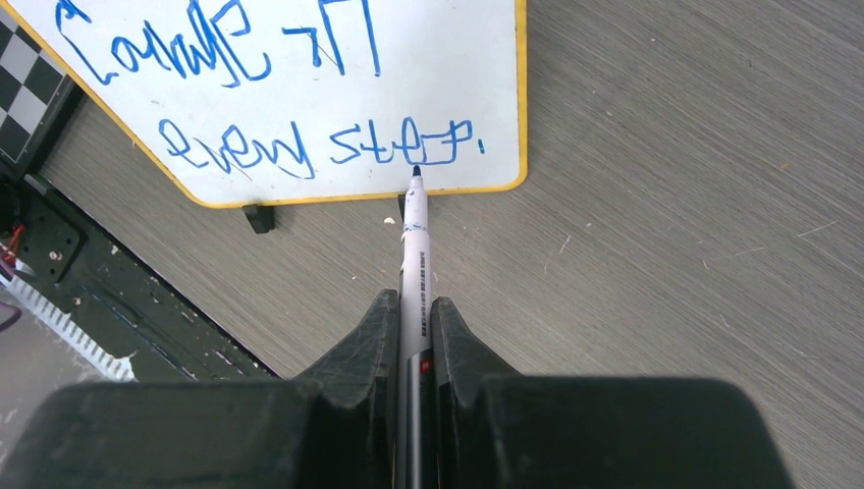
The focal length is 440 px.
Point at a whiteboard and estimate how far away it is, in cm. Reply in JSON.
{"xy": [286, 99], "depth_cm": 29.6}
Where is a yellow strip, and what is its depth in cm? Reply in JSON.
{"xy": [514, 183], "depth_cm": 34.6}
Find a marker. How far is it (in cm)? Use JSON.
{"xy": [415, 413], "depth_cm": 10.3}
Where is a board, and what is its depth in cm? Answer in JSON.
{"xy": [40, 94], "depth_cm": 43.6}
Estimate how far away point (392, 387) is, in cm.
9.7
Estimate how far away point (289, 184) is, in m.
0.372
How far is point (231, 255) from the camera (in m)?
0.433
